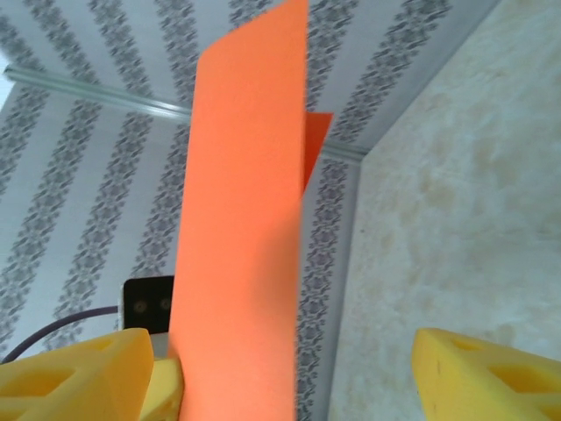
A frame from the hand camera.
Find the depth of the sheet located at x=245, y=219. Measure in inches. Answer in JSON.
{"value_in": 5.2}

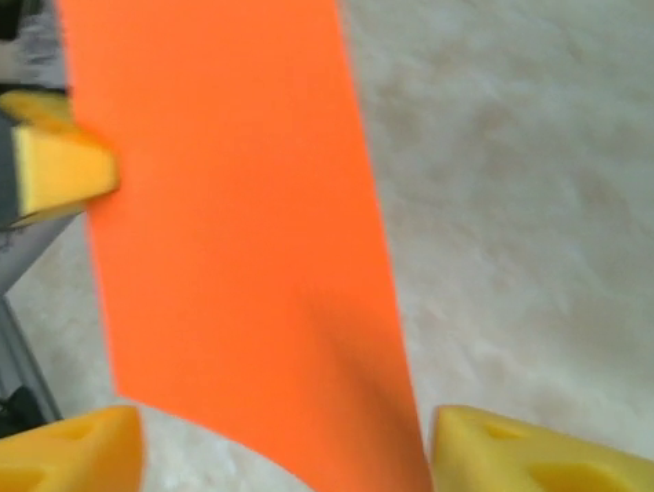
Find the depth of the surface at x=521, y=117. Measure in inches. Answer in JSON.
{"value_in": 19.5}

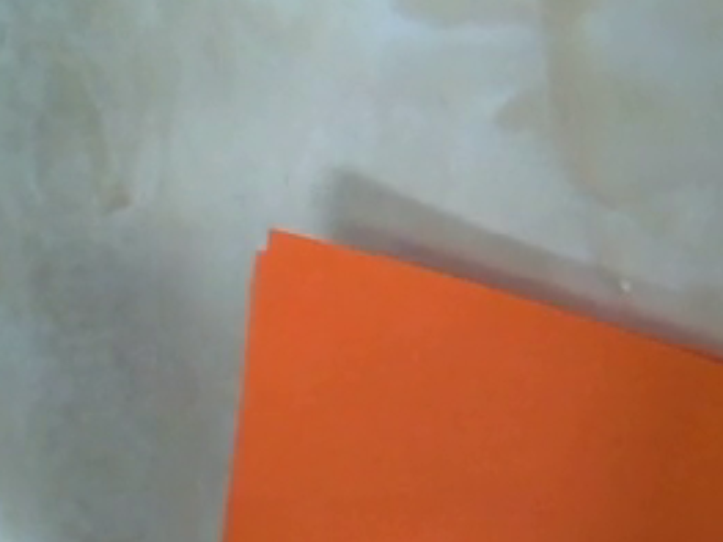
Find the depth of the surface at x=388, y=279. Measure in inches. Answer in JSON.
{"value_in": 4.5}

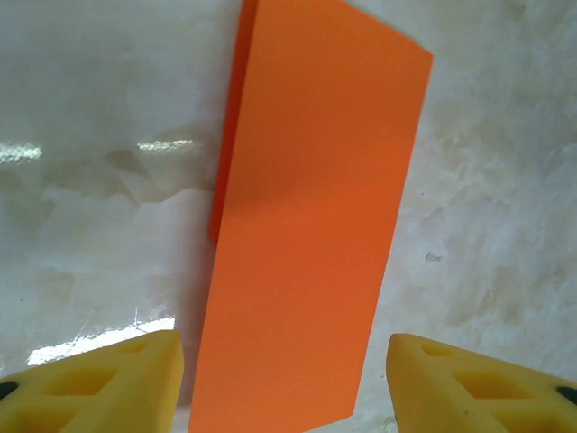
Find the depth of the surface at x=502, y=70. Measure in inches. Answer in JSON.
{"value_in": 8.3}

